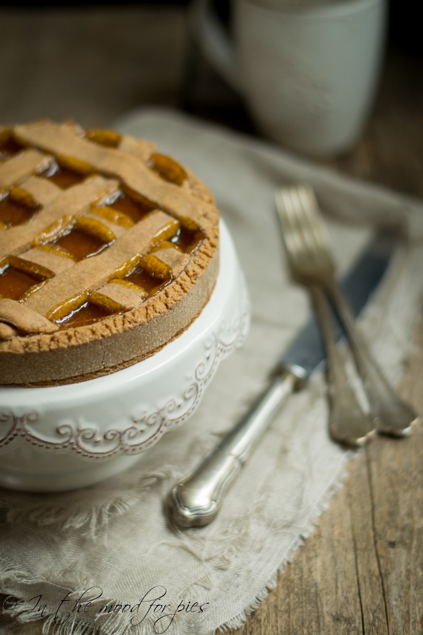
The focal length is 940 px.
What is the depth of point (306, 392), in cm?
49.2
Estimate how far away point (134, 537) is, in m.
0.428
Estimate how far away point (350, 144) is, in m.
0.676
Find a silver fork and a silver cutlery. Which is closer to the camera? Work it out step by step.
Silver fork: pixel (312, 279), depth ≈ 54.6 cm
Silver cutlery: pixel (259, 417), depth ≈ 46.4 cm
Comparison: 46.4 < 54.6
Closer to the camera: silver cutlery
